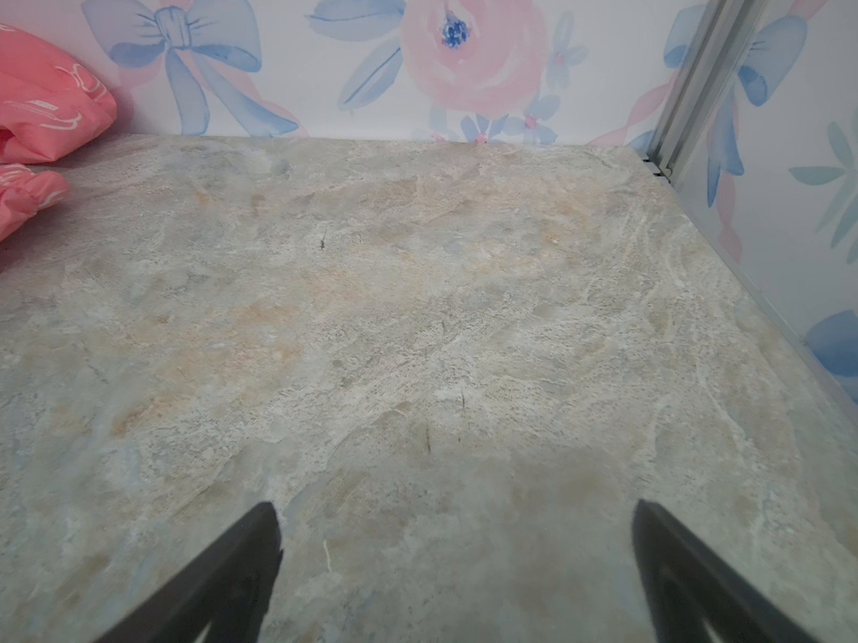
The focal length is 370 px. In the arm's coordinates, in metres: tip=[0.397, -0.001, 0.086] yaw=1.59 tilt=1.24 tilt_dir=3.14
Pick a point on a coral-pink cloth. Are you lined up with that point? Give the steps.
Coral-pink cloth: at (33, 103)
Where the gripper would land if lowered straight down: (442, 585)
Gap right in the image ≈ -0.332 m
Gap up in the image ≈ 0.289 m
Image right, in the arm's axes = (cos(yaw), sin(yaw)) = (cos(1.59), sin(1.59)) = (-0.019, 1.000)
Image up, in the arm's axes = (-sin(yaw), cos(yaw)) = (-1.000, -0.019)
Move = gap right · image right + gap up · image up = -0.332 · (-0.019, 1.000) + 0.289 · (-1.000, -0.019) = (-0.283, -0.337) m
New position = tip + move = (0.397, -0.001) + (-0.283, -0.337) = (0.114, -0.338) m
Length of the move = √((-0.283)² + (-0.337)²) = 0.440 m
Lined up (within 0.02 m)? 0.440 ≥ 0.02, so no
